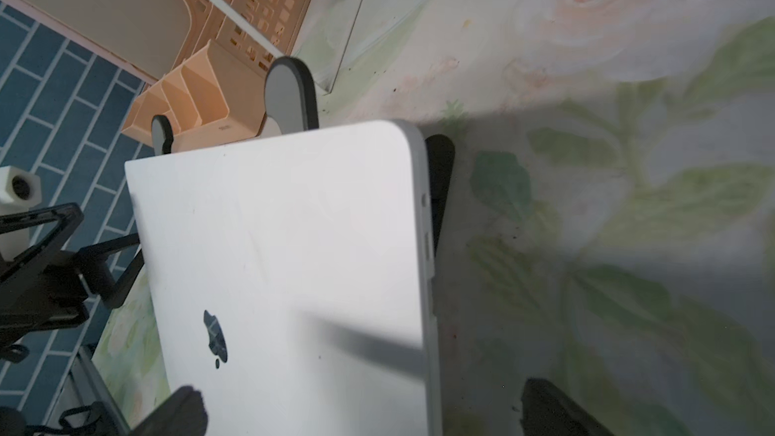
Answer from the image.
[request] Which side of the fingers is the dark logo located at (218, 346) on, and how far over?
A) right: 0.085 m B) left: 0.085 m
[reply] B
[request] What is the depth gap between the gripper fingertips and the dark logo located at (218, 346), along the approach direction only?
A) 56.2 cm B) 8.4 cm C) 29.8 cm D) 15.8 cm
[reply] B
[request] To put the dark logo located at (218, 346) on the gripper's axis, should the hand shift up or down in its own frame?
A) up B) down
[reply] B
